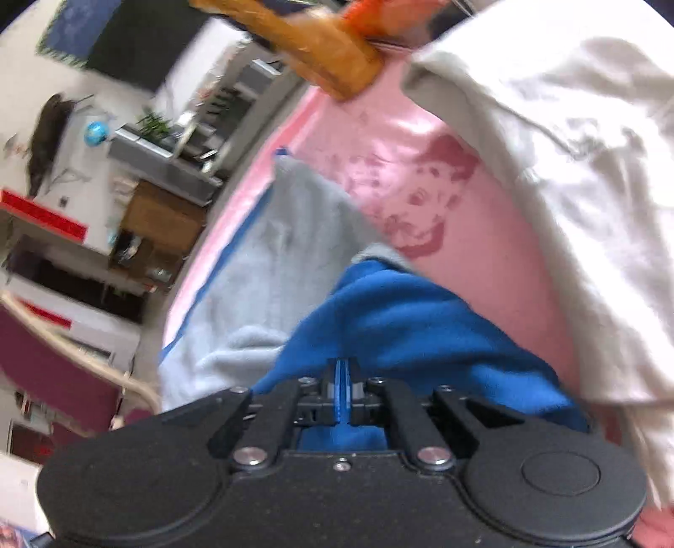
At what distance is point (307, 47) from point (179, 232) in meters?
2.18

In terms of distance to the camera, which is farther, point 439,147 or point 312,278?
point 312,278

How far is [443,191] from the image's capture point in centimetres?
19.9

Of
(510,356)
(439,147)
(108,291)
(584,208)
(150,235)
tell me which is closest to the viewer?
(584,208)

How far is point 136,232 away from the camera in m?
1.94

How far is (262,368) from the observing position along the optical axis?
23.4cm

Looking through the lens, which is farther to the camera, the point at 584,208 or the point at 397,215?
the point at 397,215

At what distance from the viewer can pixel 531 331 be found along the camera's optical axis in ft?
0.44

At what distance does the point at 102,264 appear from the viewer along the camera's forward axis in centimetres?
249.9

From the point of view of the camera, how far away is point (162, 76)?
151.8 centimetres

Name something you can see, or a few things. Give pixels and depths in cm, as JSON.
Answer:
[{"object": "white garment", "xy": [569, 177], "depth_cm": 9.1}]

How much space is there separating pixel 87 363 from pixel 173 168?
189.1 cm

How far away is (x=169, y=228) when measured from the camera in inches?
80.23

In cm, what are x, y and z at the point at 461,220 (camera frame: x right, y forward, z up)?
(7.3, 18.2, 4.4)

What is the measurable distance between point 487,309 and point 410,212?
0.311 feet

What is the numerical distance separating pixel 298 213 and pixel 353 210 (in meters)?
0.08

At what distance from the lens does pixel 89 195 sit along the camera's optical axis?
6.118 ft

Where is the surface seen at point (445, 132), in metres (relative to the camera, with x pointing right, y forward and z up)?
(0.078, 0.210, 0.122)
